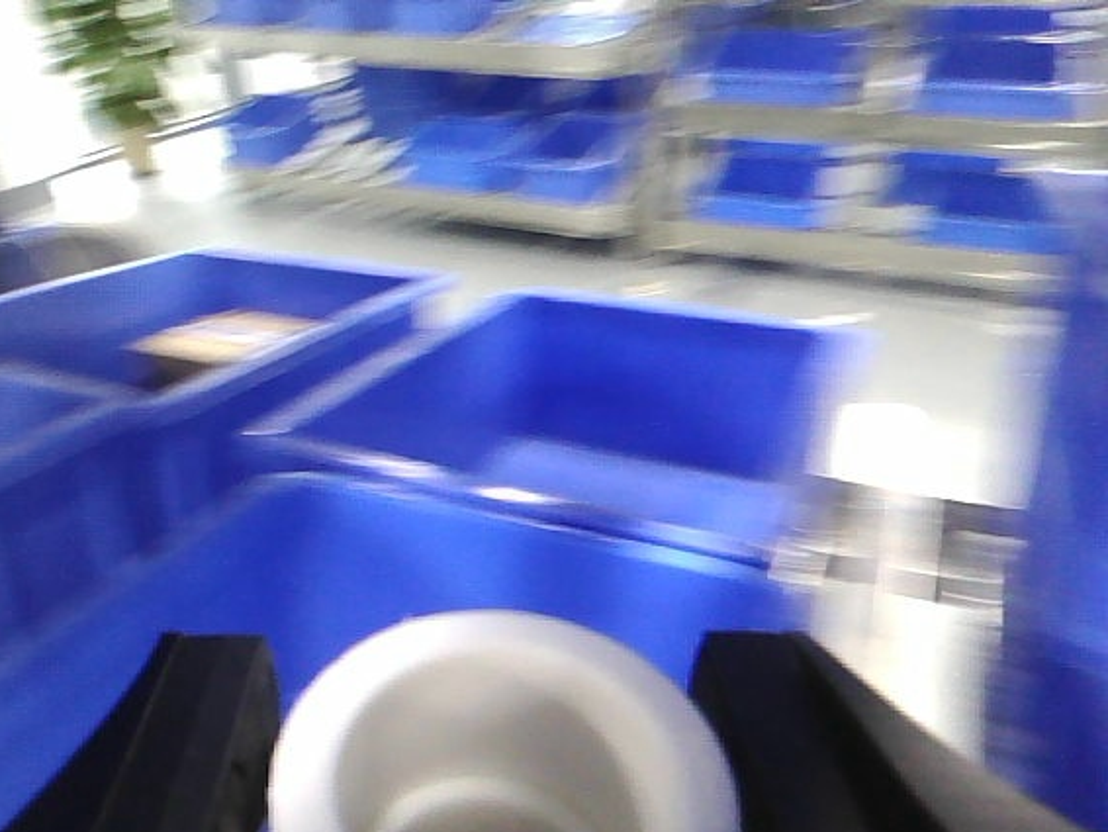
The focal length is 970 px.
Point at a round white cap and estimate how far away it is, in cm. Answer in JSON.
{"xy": [500, 764], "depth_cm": 11.3}
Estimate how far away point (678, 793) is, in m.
0.095
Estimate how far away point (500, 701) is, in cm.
11.3
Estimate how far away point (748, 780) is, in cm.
9.3
